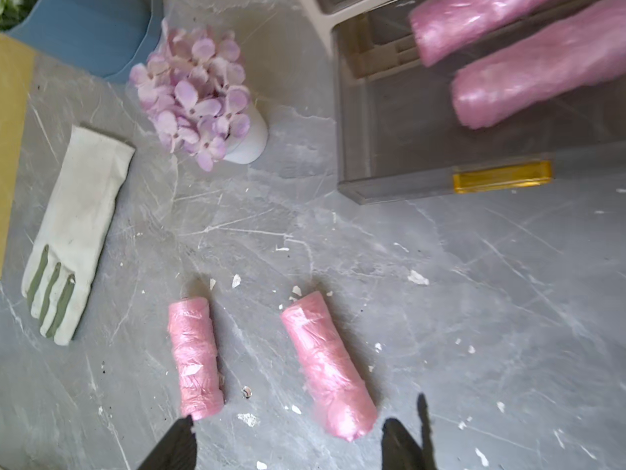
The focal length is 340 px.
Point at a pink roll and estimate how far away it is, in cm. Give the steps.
Pixel: (347, 412)
Opposite edges: (306, 379), (349, 358)
Size in the image = √((349 - 306)² + (379 - 358)²) = 48 px
Actual size ≈ 3.6 cm
Depth = focal length × actual size / size in the image = 340 × 3.6 / 48 = 25.5 cm
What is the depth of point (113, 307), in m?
0.410
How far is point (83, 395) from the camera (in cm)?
41.7
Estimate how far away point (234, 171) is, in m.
0.351
